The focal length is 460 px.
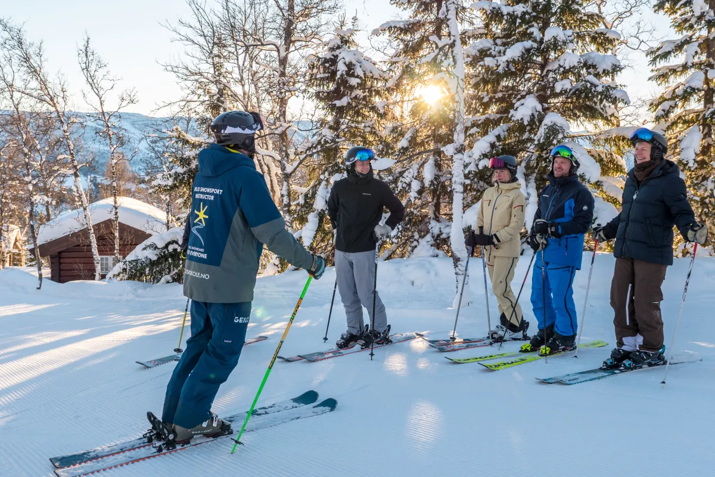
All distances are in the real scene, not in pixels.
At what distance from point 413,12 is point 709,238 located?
10.2m

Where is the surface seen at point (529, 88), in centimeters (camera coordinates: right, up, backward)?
(369, 322, -988)

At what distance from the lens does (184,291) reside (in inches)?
109

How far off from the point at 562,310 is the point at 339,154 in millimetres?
7790

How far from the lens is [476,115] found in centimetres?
1066

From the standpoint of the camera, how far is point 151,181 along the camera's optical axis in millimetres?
13414

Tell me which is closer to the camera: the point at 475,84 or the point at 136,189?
the point at 475,84

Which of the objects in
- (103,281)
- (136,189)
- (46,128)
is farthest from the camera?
(136,189)

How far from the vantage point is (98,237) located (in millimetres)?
22500

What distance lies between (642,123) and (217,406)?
14.1 meters

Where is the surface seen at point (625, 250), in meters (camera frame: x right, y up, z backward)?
(2.39, -0.10, -4.10)

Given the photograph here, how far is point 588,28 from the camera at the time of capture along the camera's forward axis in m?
10.5

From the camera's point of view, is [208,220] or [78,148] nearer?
[208,220]

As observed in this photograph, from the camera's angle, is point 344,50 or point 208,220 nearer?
point 208,220

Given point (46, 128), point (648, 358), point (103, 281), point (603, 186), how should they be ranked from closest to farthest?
point (648, 358) → point (603, 186) → point (103, 281) → point (46, 128)

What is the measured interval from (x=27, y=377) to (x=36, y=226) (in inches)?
953

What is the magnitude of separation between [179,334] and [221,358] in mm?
3789

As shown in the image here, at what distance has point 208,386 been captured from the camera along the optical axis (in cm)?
262

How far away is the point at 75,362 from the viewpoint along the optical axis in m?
4.75

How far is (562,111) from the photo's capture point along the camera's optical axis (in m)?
9.86

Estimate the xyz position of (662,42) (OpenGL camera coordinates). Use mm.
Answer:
(8294, 5327, -12508)

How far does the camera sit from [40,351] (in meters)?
5.21

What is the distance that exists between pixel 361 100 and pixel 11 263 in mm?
42729
